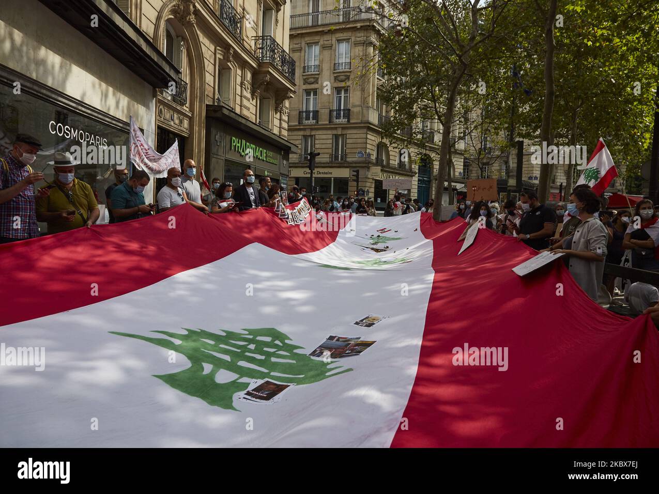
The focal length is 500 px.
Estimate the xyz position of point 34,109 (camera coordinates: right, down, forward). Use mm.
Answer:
(-5323, -2475, 8988)

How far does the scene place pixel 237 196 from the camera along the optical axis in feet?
36.9

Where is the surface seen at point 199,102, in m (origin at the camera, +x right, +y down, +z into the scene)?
(-4.64, -5.16, 17.83)

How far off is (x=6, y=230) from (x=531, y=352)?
516cm

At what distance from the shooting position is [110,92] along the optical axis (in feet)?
40.3

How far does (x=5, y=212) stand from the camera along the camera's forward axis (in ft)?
17.1

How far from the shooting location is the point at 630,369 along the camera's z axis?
277 cm

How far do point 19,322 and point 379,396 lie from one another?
2767 millimetres

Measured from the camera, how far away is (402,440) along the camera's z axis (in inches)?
103

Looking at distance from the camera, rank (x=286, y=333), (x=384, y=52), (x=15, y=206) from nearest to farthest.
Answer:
1. (x=286, y=333)
2. (x=15, y=206)
3. (x=384, y=52)

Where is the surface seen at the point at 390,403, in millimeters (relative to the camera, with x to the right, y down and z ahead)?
(367, 945, 3009)

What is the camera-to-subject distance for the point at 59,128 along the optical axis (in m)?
9.93

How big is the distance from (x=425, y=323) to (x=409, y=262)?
518 centimetres

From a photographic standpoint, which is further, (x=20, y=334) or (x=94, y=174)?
(x=94, y=174)

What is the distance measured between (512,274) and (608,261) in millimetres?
7614

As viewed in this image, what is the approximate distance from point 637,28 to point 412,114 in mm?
19321

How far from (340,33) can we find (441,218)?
2591 centimetres

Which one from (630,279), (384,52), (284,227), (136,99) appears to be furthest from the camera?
(384,52)

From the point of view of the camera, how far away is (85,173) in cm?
1117

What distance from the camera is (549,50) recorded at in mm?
13342

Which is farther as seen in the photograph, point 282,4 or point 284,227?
point 282,4

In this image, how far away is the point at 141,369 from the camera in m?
3.42

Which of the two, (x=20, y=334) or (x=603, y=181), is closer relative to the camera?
(x=20, y=334)
